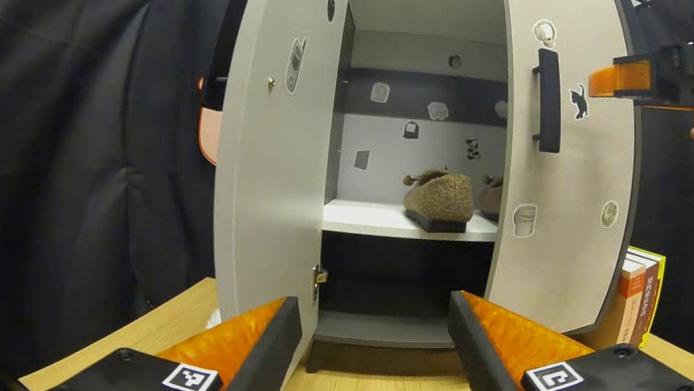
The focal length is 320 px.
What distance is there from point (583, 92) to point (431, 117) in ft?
1.454

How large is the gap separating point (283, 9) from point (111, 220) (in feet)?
3.099

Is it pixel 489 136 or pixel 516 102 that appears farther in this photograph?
pixel 489 136

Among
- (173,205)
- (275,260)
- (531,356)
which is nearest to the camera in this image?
(531,356)

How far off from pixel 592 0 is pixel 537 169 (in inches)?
14.39

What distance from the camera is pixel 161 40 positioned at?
0.850 metres

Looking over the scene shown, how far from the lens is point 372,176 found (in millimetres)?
804

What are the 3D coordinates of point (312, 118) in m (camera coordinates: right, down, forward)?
(-0.043, -0.104, 0.374)

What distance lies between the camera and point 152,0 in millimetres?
793

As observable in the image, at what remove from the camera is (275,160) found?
0.266m

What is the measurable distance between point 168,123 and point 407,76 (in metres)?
0.790

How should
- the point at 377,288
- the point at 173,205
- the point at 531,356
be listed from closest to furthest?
the point at 531,356
the point at 377,288
the point at 173,205

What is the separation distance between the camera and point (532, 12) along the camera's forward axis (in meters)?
0.329

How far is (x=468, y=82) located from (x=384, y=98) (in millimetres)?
236

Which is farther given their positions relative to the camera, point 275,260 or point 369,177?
point 369,177

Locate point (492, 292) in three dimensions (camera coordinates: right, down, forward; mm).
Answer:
(206, 167, 412)

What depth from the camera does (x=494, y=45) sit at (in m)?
0.718

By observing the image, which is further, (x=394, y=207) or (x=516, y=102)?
(x=394, y=207)

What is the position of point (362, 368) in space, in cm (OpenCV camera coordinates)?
(2.0, 37.2, 51.8)

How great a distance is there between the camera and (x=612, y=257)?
0.397 metres

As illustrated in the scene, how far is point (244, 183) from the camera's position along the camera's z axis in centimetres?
20.5

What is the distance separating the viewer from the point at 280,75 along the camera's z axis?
0.243 metres

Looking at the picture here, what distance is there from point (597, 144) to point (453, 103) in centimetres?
44.8
